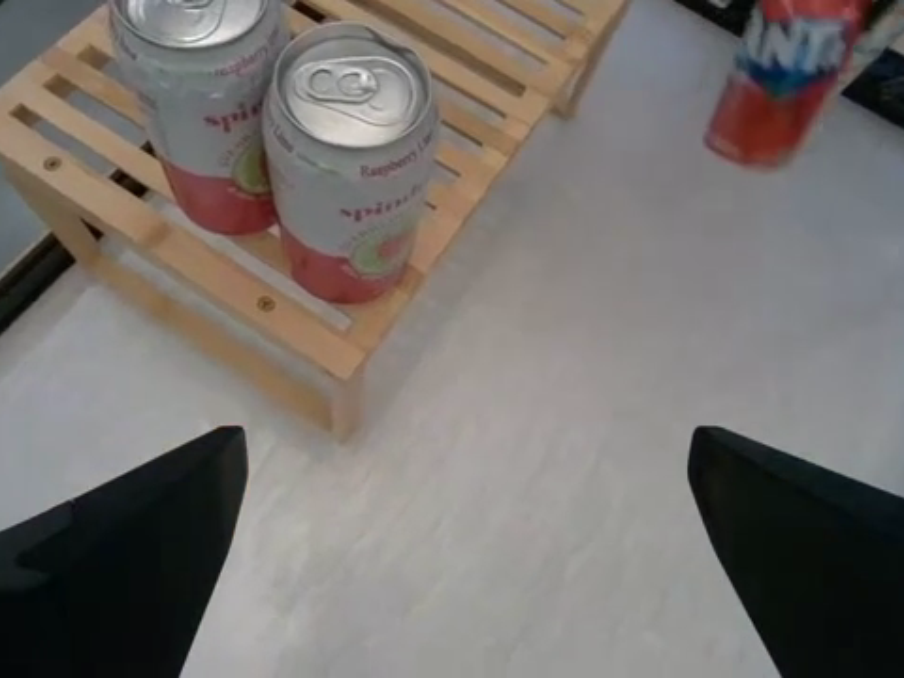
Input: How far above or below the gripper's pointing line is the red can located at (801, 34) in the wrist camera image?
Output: up: 4.3 inches
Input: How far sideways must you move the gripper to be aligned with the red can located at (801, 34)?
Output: right: 9.1 inches
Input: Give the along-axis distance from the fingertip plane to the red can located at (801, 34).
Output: 12.5 inches
